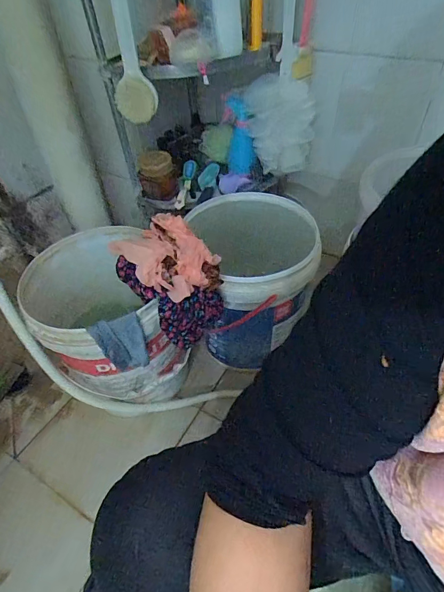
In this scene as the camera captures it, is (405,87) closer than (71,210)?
Yes

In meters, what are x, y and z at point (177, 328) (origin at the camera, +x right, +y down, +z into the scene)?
(-0.079, 0.057, 0.636)

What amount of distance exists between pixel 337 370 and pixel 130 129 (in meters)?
0.80

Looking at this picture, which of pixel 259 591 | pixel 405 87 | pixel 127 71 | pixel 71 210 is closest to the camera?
pixel 259 591

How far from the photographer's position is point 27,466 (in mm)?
781

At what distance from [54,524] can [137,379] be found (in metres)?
0.32

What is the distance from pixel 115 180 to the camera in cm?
114.1

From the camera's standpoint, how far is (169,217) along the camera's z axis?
0.62 metres

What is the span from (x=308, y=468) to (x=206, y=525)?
7.8 cm

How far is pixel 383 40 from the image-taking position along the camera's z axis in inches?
30.56

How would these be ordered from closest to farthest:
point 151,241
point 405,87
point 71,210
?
point 151,241
point 405,87
point 71,210

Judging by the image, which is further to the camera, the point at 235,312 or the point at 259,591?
the point at 235,312

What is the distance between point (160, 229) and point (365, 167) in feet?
1.99

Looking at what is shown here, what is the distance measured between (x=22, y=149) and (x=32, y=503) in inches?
31.51

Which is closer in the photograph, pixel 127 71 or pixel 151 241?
pixel 151 241

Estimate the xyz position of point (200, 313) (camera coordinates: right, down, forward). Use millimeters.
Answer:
(-38, 31, 641)

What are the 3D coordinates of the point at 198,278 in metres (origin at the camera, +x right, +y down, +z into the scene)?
(-0.038, -0.029, 0.590)

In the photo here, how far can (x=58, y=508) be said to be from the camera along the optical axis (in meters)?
0.72

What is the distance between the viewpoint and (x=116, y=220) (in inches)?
50.12

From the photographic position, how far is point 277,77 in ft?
2.60

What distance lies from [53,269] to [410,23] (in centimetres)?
90.7

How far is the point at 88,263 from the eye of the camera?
82.8 cm

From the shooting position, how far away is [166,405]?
840mm
